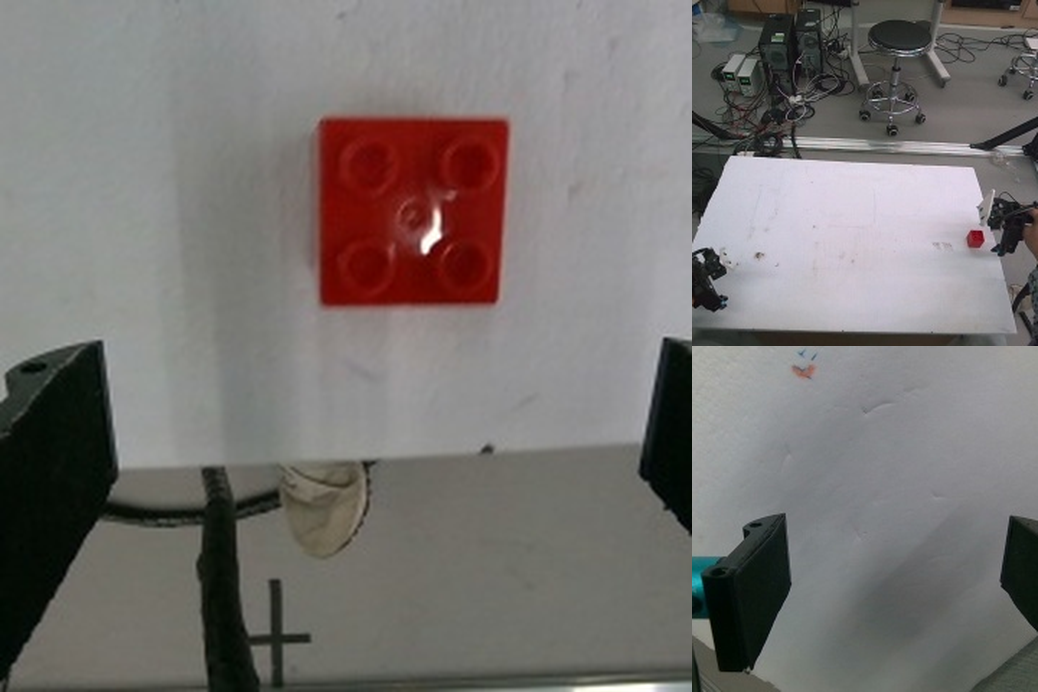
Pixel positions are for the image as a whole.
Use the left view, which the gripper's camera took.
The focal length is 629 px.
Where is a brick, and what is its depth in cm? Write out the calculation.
Location: (410, 212)
Opposite edges: (413, 119), (413, 304)
Apparent size = 304 − 119 = 185 px
Real size ≈ 3.1 cm
Depth = focal length × real size / apparent size = 629 × 3.1 / 185 = 10.5 cm
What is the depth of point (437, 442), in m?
0.162
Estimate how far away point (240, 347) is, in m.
0.152
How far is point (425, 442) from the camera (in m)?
0.162
